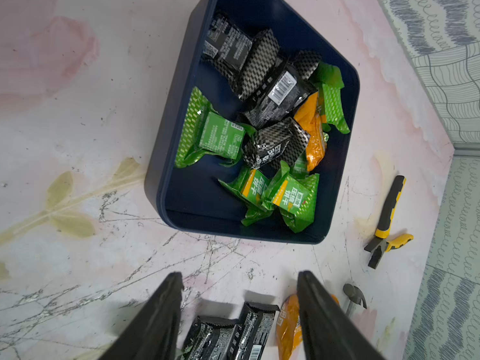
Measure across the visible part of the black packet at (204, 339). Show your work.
Physical size ≈ 4.8 cm
Endpoints: (186, 337), (231, 342)
Size in pixels = √((231 - 186)² + (342 - 337)²) = 45 px
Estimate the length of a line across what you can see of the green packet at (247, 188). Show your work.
Physical size ≈ 5.3 cm
Endpoints: (239, 172), (264, 218)
Size in pixels = √((264 - 239)² + (218 - 172)²) = 52 px
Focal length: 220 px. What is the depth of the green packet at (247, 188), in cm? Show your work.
Distance from the camera = focal length × physical size / size in pixels = 220 × 5.3 / 52 = 22.4 cm
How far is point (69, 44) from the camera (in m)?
0.153
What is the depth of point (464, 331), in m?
0.532
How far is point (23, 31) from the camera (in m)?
0.141
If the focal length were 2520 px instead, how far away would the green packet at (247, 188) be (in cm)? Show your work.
Distance from the camera = focal length × physical size / size in pixels = 2520 × 5.3 / 52 = 256.8 cm
